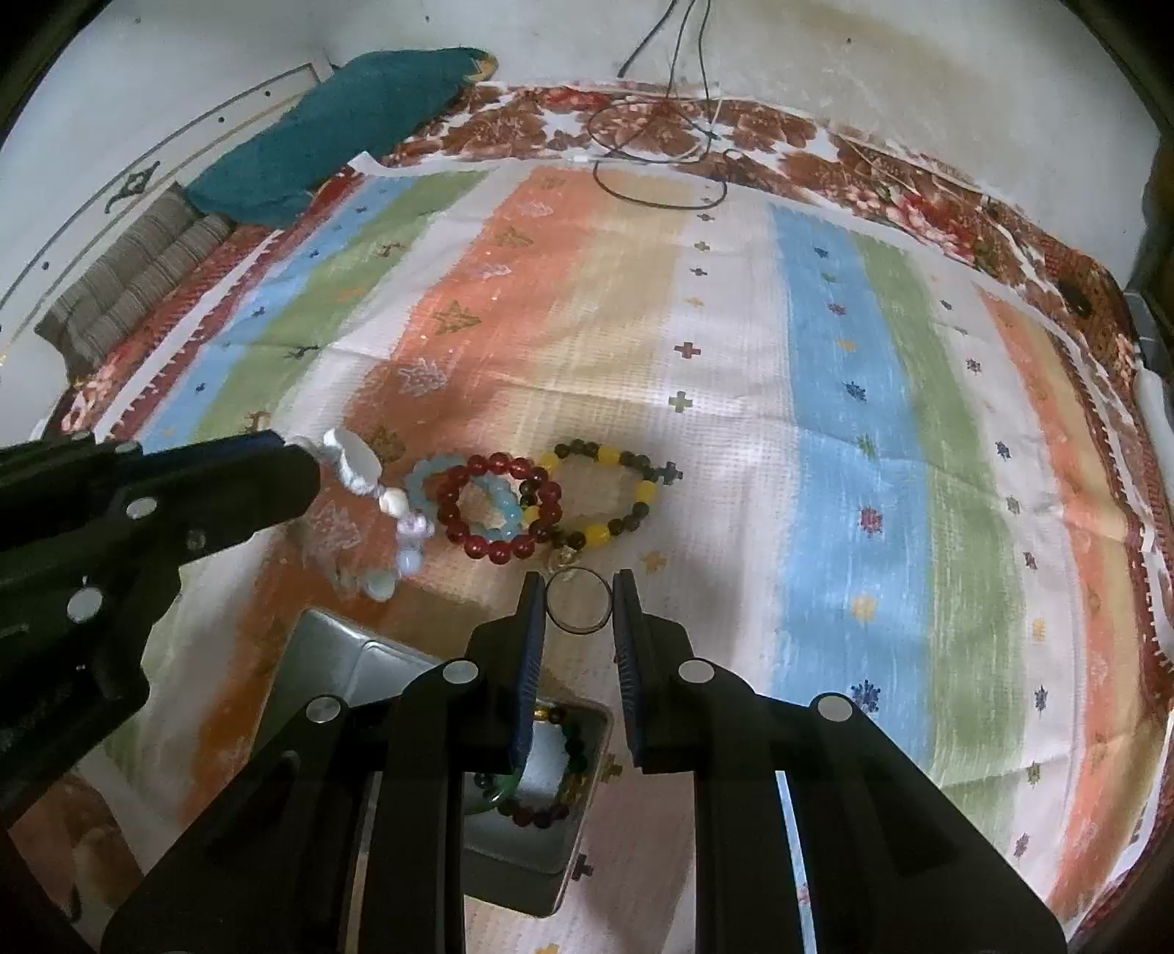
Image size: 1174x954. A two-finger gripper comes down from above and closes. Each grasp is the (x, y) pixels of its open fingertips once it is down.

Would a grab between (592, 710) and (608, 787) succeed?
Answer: No

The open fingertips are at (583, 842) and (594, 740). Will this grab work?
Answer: No

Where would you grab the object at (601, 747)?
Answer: [[558, 758], [641, 738]]

